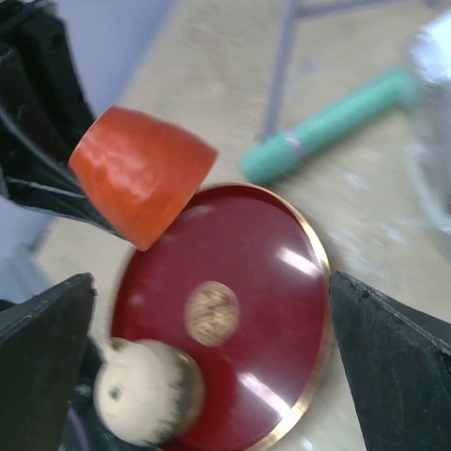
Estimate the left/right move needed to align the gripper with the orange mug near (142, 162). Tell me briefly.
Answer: It comes to 1.2 inches to the left.
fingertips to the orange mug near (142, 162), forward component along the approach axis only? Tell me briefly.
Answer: Something like 2.6 inches.
